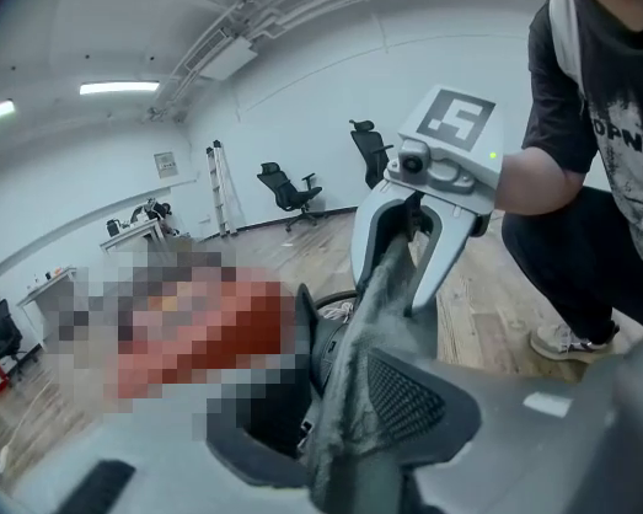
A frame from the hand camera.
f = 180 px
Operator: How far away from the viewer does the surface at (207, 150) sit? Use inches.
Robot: About 128.9 in from the camera.
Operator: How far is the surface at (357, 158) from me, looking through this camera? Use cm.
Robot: It's 239.1 cm away.
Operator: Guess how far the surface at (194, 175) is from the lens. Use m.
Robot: 3.798 m.
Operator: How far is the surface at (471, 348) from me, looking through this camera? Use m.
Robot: 0.429 m or so.
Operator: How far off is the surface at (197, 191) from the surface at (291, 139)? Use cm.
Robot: Just about 280.9 cm.
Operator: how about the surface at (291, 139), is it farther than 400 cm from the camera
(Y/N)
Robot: N
